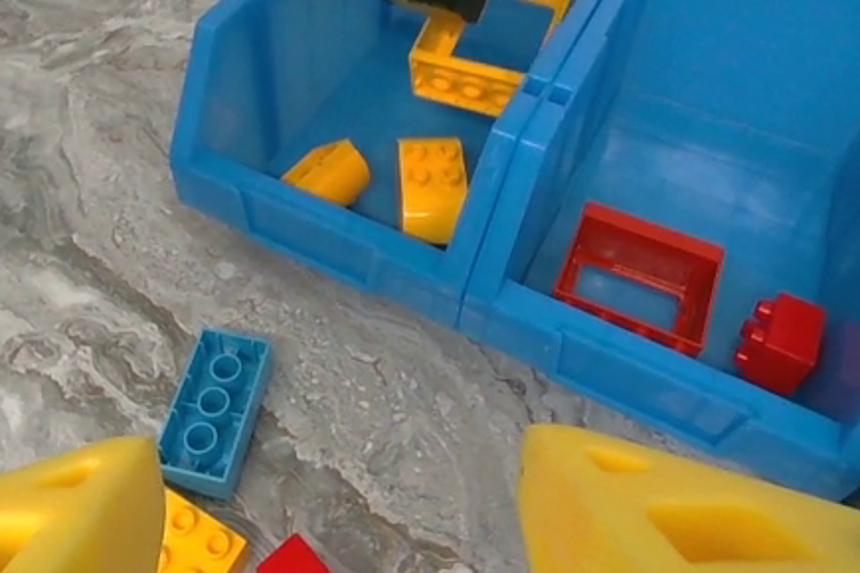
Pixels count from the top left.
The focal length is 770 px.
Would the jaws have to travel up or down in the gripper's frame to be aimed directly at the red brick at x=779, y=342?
down
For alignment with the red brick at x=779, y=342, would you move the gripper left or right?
right
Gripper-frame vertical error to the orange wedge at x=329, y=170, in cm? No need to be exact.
9 centimetres down
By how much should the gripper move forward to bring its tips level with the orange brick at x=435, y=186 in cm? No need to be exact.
26 centimetres
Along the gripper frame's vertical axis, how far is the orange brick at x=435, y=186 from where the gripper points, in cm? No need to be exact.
9 centimetres down
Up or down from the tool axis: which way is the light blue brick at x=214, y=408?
down
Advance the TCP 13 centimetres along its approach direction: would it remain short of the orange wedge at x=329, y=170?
yep
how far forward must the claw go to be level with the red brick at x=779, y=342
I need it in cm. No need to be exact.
19 centimetres
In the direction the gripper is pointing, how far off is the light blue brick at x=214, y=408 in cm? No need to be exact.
18 centimetres
